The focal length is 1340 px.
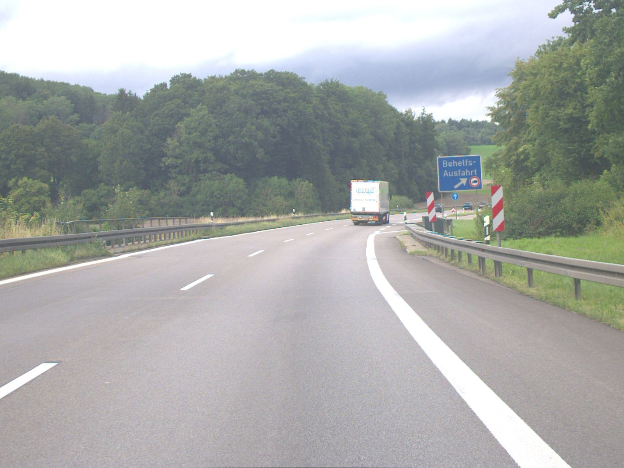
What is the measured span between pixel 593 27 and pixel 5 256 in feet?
49.9

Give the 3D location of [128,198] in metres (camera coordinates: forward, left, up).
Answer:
(68.03, 9.38, 1.81)

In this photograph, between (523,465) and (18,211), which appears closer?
(523,465)

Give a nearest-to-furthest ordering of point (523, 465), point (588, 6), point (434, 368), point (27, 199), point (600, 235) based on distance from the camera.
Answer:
point (523, 465) → point (434, 368) → point (588, 6) → point (27, 199) → point (600, 235)

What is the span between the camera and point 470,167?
76024mm

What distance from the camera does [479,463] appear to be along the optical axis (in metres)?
8.21

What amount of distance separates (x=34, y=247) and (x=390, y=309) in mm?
14414

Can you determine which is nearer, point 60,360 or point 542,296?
point 60,360

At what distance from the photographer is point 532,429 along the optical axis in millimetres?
9426

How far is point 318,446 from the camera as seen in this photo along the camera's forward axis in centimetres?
867

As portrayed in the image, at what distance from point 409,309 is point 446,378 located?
8394mm

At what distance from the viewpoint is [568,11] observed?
33577 millimetres

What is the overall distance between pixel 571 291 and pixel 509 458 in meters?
15.1

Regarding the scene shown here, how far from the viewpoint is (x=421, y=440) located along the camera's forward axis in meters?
8.96

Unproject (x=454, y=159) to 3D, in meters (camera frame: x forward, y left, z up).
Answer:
(76.08, -8.09, 4.20)

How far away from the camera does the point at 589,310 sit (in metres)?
19.3

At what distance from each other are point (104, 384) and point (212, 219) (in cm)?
6166

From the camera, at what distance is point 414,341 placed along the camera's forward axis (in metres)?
15.6

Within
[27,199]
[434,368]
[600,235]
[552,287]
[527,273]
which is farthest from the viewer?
[600,235]

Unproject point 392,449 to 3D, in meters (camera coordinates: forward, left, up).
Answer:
(8.51, -0.51, -1.36)

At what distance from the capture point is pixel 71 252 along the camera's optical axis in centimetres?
3497

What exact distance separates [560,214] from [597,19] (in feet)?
51.6

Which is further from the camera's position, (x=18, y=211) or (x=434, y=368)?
(x=18, y=211)
